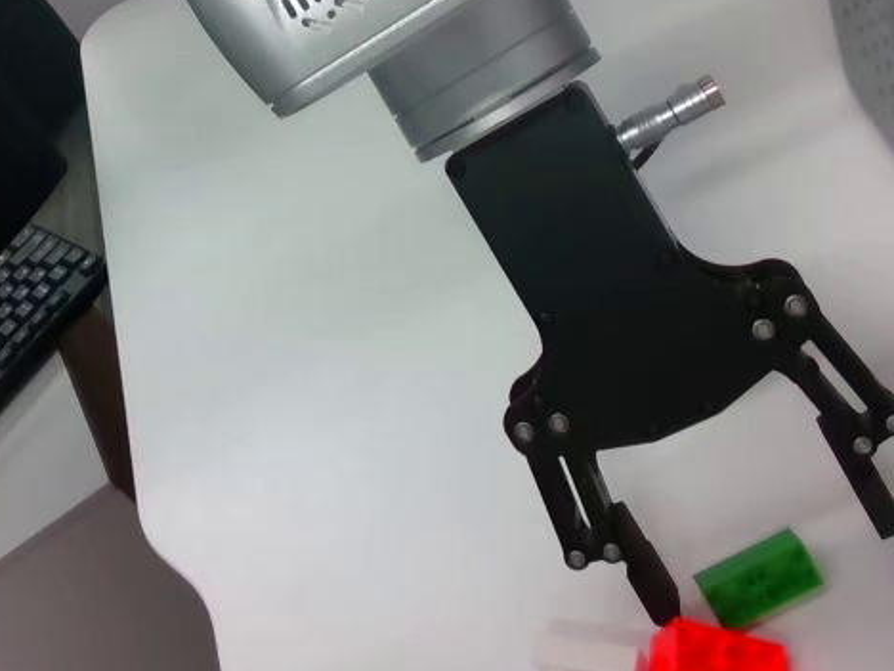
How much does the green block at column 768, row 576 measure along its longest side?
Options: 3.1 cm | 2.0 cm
3.1 cm
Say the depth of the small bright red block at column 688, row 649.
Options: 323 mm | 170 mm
323 mm
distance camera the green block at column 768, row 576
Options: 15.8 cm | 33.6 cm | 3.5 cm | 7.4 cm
33.6 cm
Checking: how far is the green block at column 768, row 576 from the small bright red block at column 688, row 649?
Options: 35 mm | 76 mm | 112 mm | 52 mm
35 mm
